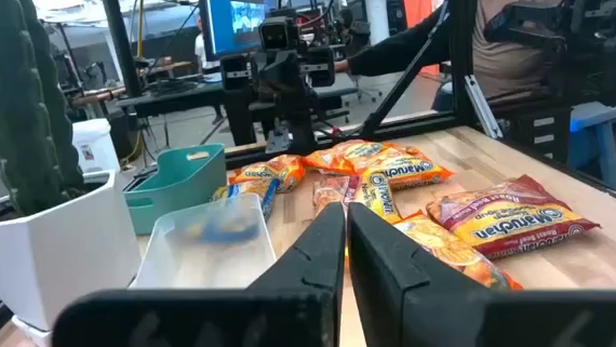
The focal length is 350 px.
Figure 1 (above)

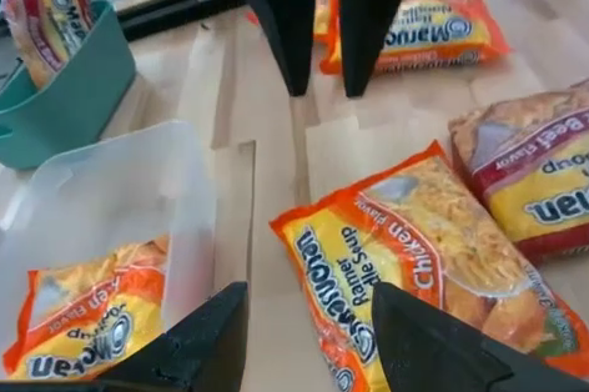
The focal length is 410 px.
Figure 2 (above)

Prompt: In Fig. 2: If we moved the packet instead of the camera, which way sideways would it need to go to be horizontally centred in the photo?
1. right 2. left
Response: 2. left

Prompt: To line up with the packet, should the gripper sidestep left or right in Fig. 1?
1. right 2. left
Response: 1. right

